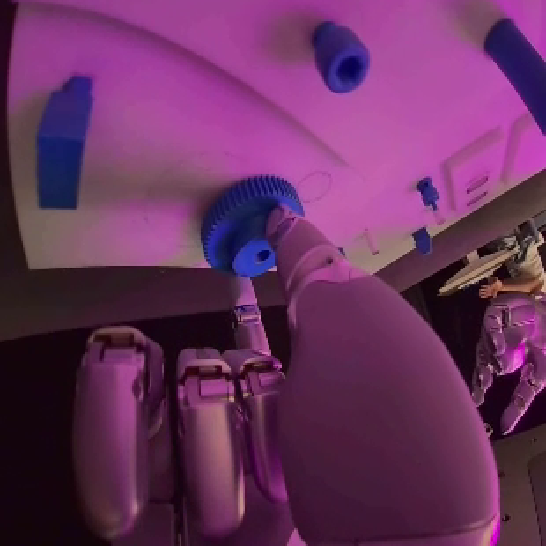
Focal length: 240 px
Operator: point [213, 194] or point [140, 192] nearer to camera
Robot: point [140, 192]
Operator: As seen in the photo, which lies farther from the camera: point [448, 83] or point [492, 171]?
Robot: point [492, 171]
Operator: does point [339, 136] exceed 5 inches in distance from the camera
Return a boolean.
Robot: false
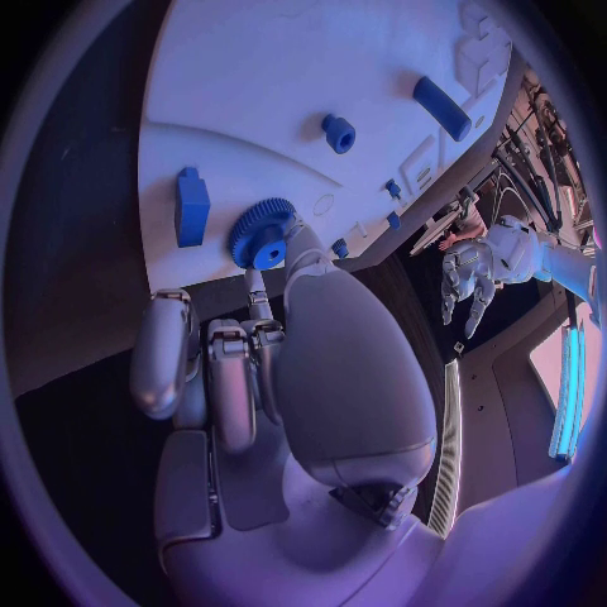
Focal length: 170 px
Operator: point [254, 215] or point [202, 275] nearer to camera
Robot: point [254, 215]
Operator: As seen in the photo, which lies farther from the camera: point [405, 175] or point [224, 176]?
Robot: point [405, 175]
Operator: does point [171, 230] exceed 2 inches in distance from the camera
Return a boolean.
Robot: true
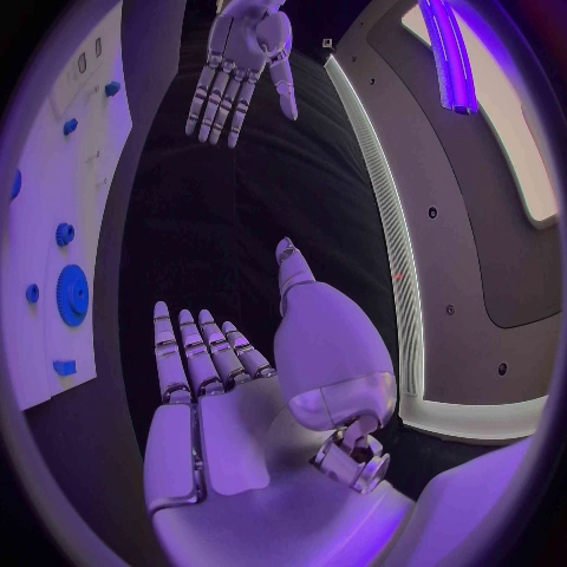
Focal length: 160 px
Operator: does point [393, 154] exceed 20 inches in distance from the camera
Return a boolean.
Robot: true
